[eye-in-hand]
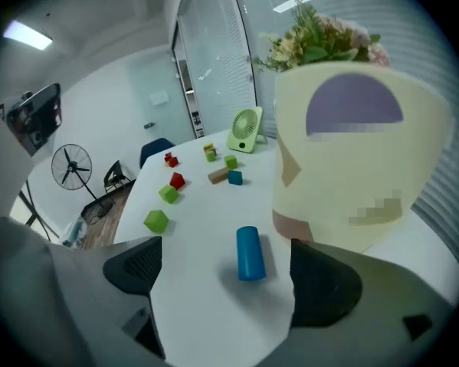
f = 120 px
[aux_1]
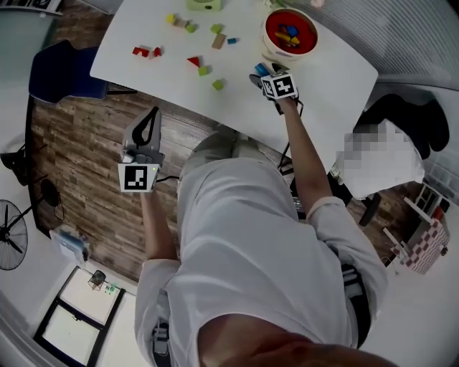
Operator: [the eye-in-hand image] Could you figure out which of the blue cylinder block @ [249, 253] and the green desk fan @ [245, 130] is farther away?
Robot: Comparing the green desk fan @ [245, 130] and the blue cylinder block @ [249, 253], the more distant object is the green desk fan.
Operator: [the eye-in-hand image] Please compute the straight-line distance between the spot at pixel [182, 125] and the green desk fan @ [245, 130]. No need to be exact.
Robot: Measured in 3D, the distance from the spot at pixel [182, 125] to the green desk fan @ [245, 130] is 211 cm.
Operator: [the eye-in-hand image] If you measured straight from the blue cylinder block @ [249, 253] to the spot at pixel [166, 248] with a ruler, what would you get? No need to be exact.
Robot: Straight-line distance, the blue cylinder block @ [249, 253] to the spot at pixel [166, 248]: 13 cm.
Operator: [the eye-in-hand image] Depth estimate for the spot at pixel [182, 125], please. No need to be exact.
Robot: Looking through the camera, the spot at pixel [182, 125] is about 201 cm away.
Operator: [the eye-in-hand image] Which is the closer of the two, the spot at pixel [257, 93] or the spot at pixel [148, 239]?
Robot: Between the spot at pixel [257, 93] and the spot at pixel [148, 239], the one more in the foreground is the spot at pixel [148, 239].
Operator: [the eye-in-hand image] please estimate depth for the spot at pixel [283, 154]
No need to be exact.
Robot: The camera is separated from the spot at pixel [283, 154] by 10 cm.
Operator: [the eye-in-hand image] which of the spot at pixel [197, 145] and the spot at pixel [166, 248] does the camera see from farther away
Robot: Of the pair the spot at pixel [197, 145] and the spot at pixel [166, 248], the one farther out is the spot at pixel [197, 145].
